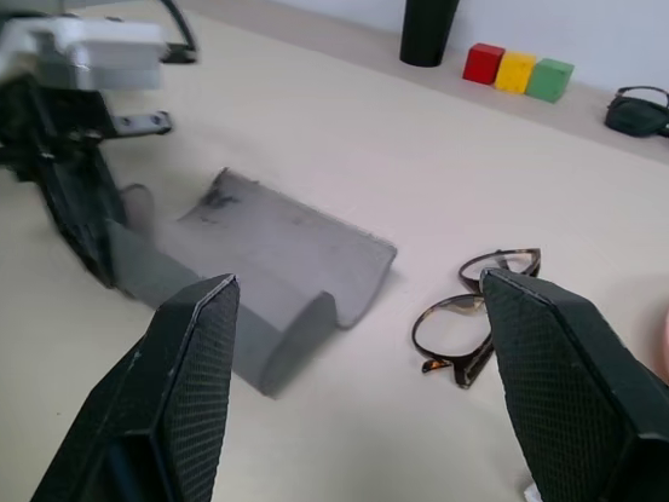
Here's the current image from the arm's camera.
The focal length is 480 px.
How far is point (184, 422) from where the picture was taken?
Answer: 7 centimeters
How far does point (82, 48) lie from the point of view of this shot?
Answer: 19 centimeters
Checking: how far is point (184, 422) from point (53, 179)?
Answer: 23 centimeters
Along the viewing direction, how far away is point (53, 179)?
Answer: 25 centimeters
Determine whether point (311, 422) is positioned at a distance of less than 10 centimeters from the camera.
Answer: No
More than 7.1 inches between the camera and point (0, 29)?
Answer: Yes
